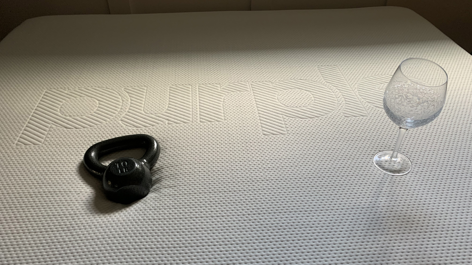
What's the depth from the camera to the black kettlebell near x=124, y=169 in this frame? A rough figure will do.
814mm

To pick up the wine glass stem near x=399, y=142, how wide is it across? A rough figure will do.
9mm

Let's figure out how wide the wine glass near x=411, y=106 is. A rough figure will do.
100mm

